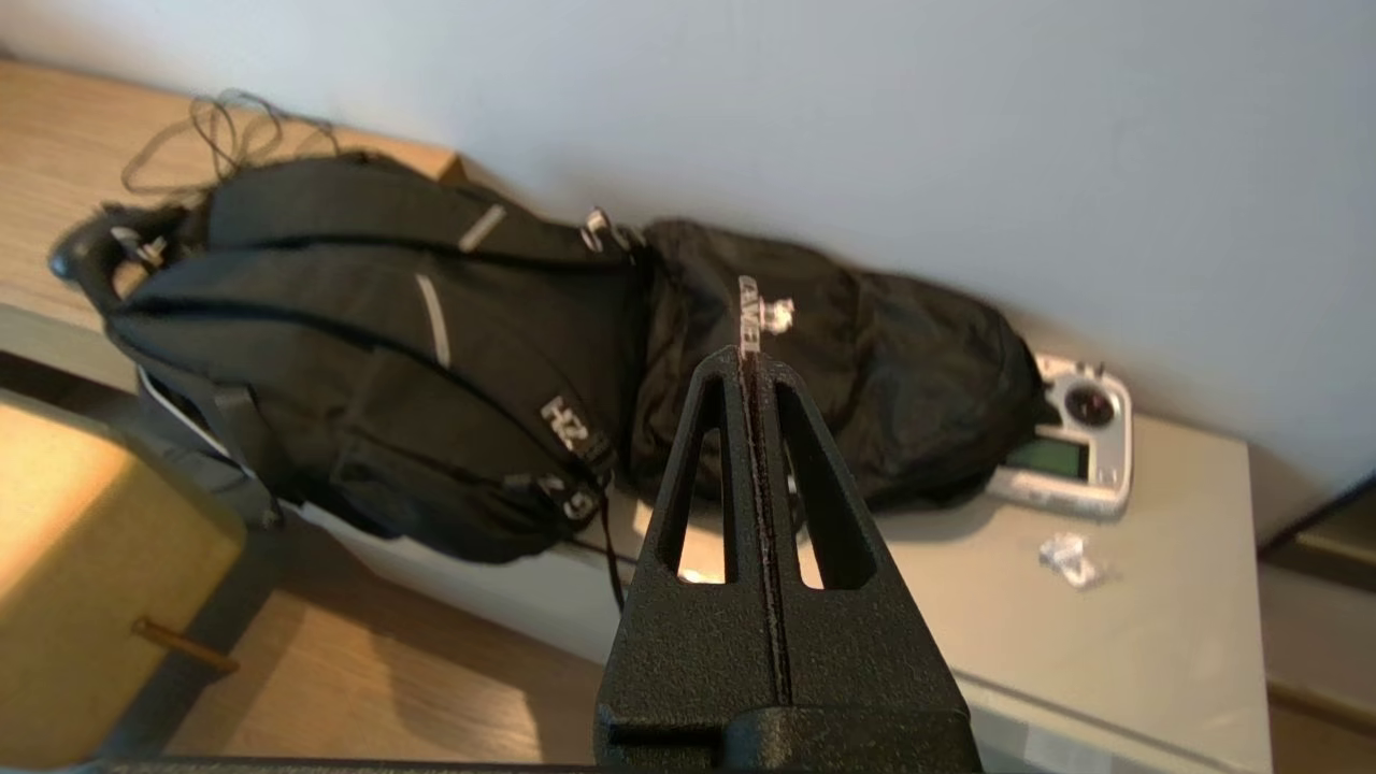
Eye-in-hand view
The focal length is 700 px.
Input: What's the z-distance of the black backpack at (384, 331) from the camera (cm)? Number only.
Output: 51.5
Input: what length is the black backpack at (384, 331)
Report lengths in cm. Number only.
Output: 52.7
